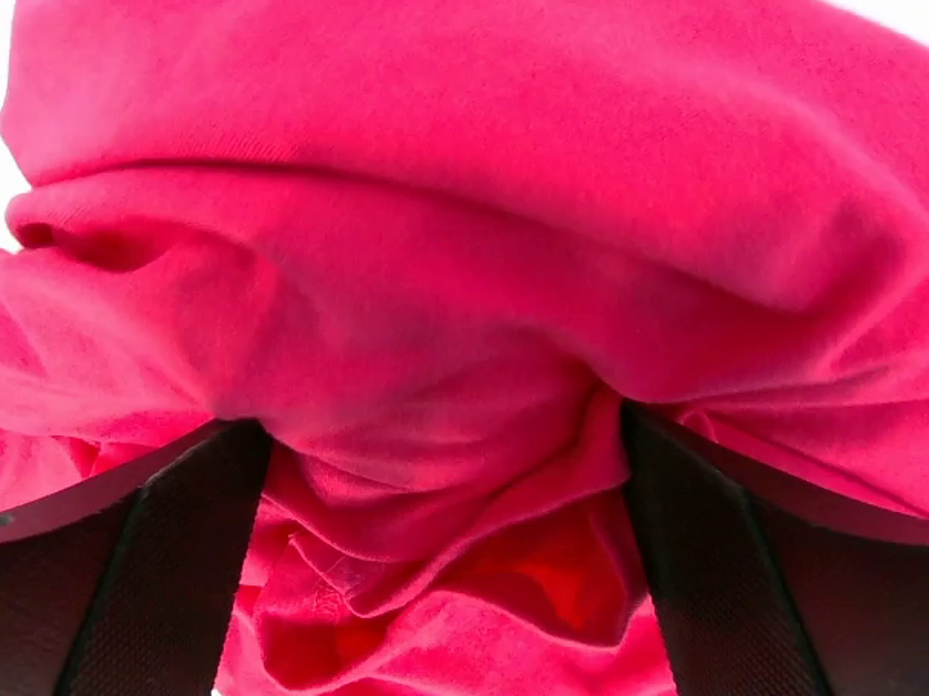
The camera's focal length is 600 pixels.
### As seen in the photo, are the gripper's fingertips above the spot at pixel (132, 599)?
Yes.

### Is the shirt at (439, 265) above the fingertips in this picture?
Yes.

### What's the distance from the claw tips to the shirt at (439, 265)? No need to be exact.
That's about 6 centimetres.

